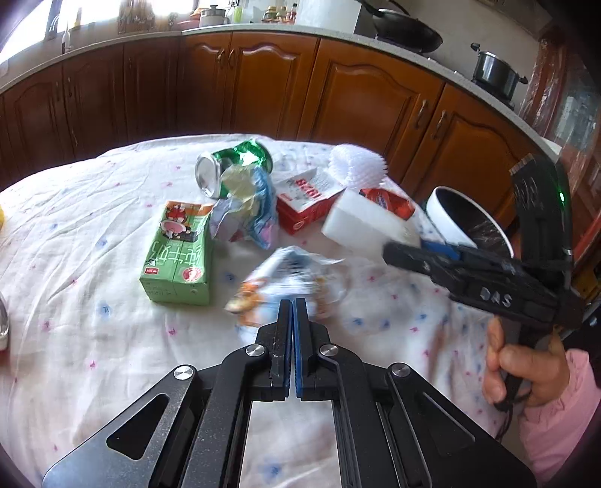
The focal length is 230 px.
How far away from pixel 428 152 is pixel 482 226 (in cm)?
36.9

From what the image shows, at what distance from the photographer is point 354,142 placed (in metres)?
0.73

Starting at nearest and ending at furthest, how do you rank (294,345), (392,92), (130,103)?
(294,345)
(392,92)
(130,103)

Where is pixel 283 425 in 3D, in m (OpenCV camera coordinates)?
(-0.003, 0.106, 0.108)

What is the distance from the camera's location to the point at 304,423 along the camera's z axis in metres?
0.11

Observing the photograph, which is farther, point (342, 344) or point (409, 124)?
point (409, 124)

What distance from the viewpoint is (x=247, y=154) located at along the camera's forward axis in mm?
247

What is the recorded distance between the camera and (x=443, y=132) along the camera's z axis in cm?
53.0

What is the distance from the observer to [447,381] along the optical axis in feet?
0.44

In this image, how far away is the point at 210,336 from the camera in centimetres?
13.9

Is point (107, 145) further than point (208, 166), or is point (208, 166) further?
point (107, 145)

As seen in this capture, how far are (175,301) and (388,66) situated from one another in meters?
0.79

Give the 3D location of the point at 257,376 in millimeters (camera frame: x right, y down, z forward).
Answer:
(-11, 43, 68)

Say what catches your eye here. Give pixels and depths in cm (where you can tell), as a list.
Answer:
- green drink carton (177, 259): 14.3 cm
- bench (75, 210)
- dented green can (229, 169): 16.7 cm

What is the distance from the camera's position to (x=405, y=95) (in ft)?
1.74

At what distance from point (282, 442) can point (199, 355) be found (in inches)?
2.96

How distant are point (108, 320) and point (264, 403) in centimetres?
12.3

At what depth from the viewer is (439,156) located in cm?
58.2
